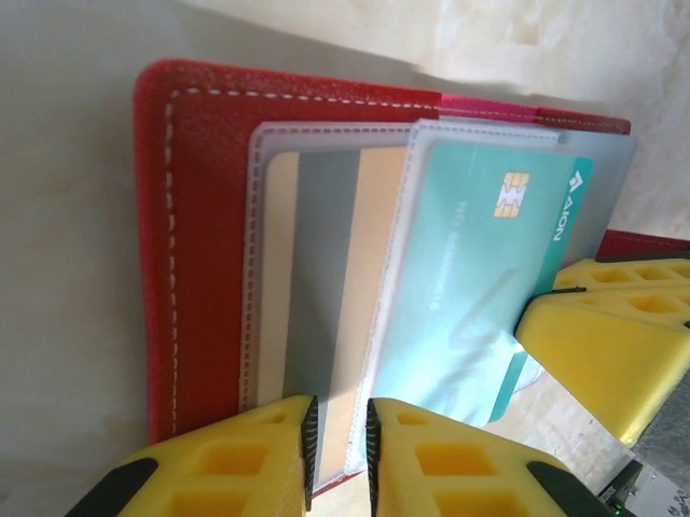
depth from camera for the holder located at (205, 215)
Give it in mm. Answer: 62 mm
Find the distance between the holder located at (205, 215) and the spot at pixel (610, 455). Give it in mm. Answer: 456 mm
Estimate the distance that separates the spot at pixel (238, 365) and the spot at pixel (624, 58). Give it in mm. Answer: 150 mm
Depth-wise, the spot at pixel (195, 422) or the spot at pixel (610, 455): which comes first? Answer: The spot at pixel (195, 422)
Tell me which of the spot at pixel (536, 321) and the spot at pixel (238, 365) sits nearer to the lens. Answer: The spot at pixel (238, 365)
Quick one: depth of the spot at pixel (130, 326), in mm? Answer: 69 mm
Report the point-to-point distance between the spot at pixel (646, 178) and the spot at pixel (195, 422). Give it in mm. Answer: 205 mm
